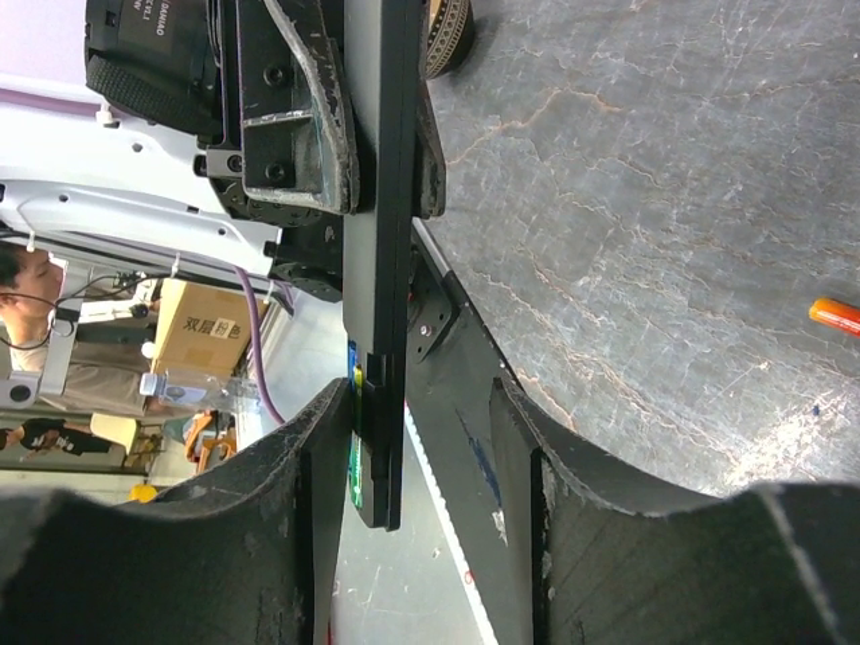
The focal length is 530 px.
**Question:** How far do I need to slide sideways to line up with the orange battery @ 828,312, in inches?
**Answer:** Right 7 inches.

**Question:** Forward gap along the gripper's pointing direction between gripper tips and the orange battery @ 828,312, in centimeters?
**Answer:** Roughly 6 centimeters.

